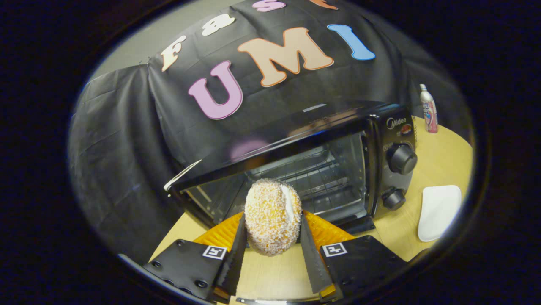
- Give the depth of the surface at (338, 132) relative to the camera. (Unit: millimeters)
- Roughly 108 millimeters from the viewpoint.
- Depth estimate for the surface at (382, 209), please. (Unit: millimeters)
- Close to 144 millimeters.
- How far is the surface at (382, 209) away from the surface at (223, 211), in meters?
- Around 0.265 meters.
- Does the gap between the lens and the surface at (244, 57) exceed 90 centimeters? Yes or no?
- No.
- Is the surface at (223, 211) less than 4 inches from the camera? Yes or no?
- No.
